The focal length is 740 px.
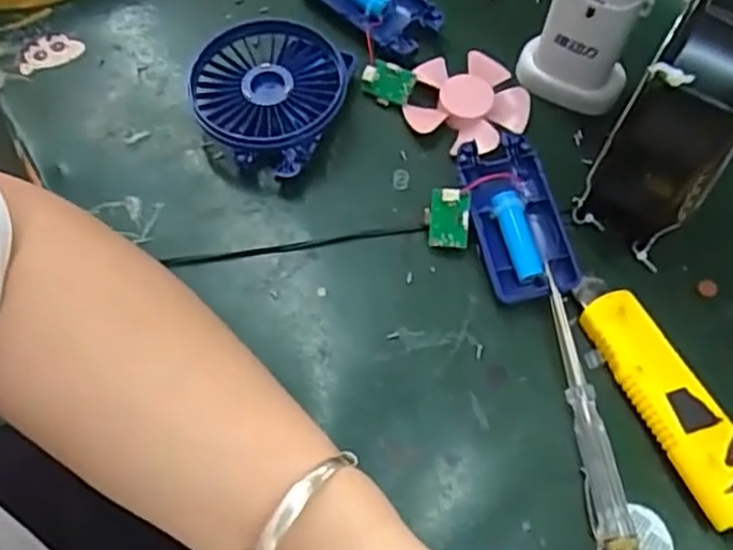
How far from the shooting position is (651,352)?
35.6 cm

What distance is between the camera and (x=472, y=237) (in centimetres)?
39.1

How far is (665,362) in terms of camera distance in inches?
13.90

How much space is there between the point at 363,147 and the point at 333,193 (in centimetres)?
3.6

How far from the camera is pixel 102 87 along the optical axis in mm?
433

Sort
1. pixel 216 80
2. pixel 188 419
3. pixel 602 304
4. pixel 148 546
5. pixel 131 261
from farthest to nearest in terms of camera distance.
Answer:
1. pixel 148 546
2. pixel 216 80
3. pixel 602 304
4. pixel 131 261
5. pixel 188 419

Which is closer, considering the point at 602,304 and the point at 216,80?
the point at 602,304

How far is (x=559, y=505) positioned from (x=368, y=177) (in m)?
0.198

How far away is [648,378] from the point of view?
1.152 feet

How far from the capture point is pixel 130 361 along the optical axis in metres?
0.286

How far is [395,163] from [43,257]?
19.5 centimetres

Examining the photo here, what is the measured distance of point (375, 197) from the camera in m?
0.407

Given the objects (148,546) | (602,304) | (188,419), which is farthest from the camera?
(148,546)

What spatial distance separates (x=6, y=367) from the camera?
0.984 ft

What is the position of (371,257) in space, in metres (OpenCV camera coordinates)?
(0.003, -0.010, 0.394)

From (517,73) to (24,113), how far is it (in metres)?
0.288

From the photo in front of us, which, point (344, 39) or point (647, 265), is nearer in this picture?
point (647, 265)

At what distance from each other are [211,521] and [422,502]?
0.100 m

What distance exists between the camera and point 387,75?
1.402ft

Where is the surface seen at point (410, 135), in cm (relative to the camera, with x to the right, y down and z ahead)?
(2.5, -8.1, 42.4)

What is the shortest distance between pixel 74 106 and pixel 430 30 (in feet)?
0.711

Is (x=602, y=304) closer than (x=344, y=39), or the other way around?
(x=602, y=304)

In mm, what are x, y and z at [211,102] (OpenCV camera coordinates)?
(-88, -98, 415)
